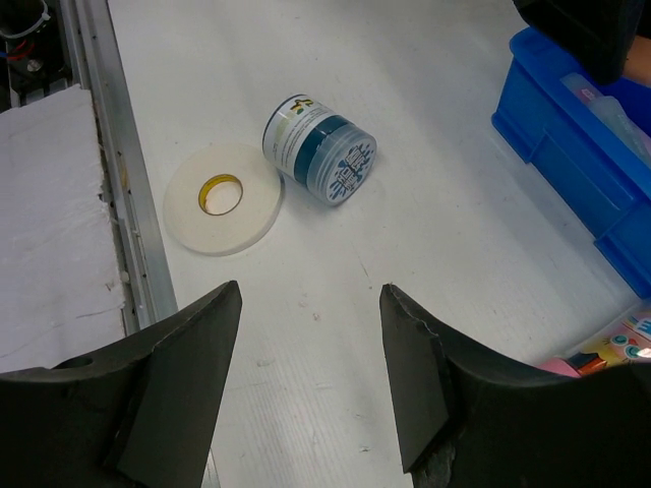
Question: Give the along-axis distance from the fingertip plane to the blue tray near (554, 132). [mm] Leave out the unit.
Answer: 155

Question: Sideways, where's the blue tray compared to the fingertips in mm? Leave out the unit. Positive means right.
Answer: 164

